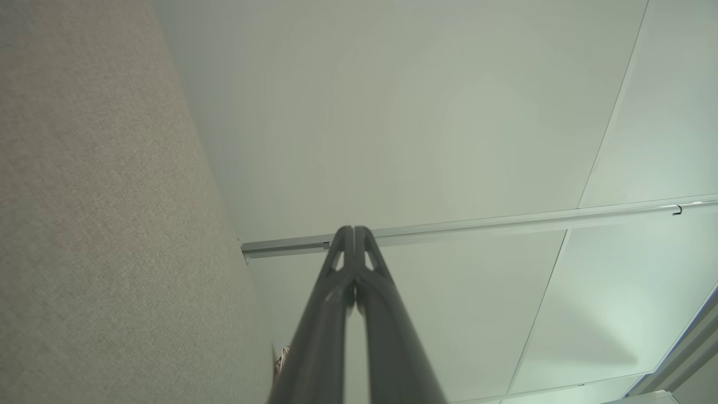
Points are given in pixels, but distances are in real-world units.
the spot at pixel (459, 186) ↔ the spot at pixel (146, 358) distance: 0.535m
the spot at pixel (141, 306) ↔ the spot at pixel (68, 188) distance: 0.098m
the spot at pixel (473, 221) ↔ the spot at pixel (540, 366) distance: 0.732m
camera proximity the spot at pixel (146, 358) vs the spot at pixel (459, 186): The spot at pixel (146, 358)
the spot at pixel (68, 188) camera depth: 0.154m
